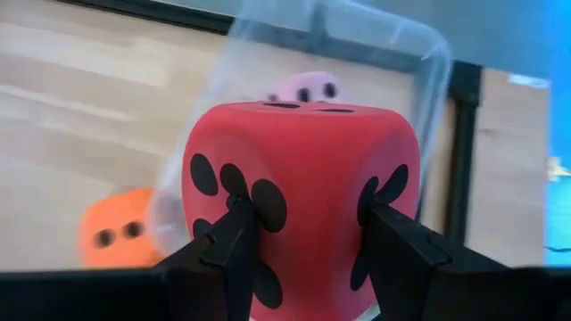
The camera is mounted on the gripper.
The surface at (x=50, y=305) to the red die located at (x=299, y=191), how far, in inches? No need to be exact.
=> I'd say 2 inches.
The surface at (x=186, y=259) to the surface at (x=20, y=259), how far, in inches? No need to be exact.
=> I'd say 17 inches.
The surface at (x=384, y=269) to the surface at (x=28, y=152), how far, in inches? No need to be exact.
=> I'd say 19 inches.
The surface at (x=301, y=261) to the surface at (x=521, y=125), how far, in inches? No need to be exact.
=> I'd say 18 inches.
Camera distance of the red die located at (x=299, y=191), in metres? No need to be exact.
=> Somewhere near 0.08 metres.
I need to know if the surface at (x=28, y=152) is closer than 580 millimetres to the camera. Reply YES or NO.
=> YES
